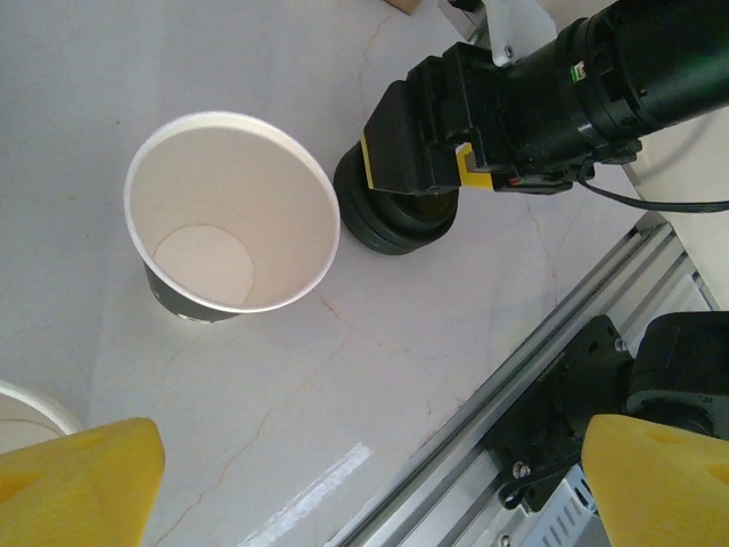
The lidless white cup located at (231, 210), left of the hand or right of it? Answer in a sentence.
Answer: With the gripper as reference, the lidless white cup located at (231, 210) sits to the left.
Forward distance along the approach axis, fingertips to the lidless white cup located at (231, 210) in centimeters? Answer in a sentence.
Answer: The forward distance from the fingertips along the tool axis to the lidless white cup located at (231, 210) is 18 cm.
